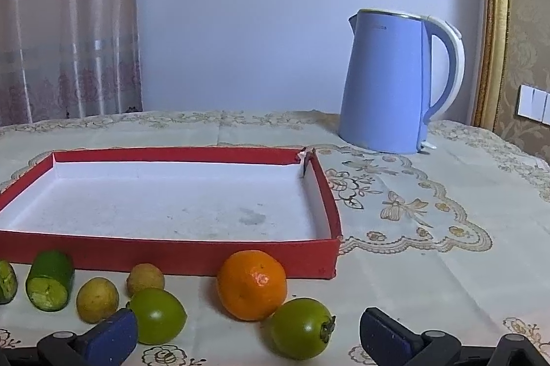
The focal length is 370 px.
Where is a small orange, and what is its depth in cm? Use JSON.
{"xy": [251, 280], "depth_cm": 21.3}
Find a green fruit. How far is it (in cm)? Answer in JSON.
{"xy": [302, 324], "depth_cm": 18.9}
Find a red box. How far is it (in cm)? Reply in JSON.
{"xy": [183, 209], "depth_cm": 35.2}
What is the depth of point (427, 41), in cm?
46.6
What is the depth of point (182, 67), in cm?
125.1
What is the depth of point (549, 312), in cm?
21.7
